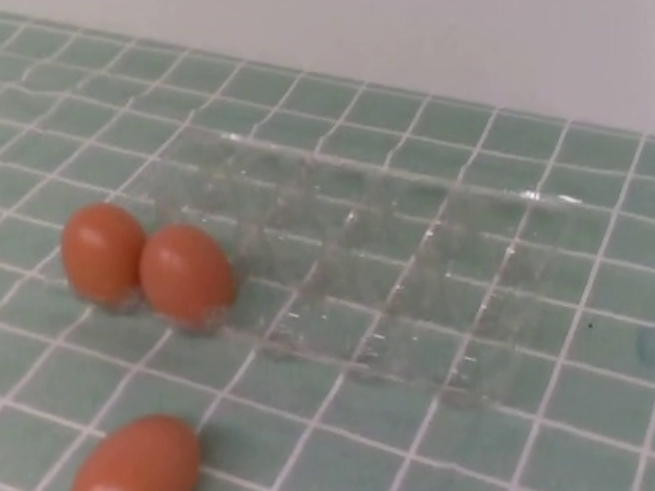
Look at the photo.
Could a parallel gripper set to 8 centimetres close around the orange-brown egg at (101, 236)? Return a boolean. true
depth from camera for the orange-brown egg at (101, 236)
Answer in a sentence. The distance from the camera to the orange-brown egg at (101, 236) comes out to 47.5 centimetres.
